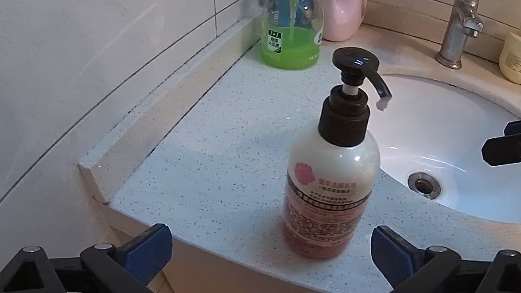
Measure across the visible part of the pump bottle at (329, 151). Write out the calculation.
True size: about 5.3 cm
Opposite edges: (295, 141), (379, 167)
Size in the image = sqrt((379 - 295)^2 + (167 - 141)^2) = 88 px
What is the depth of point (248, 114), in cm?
36.7
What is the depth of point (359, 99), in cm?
17.0
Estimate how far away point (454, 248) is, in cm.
24.6
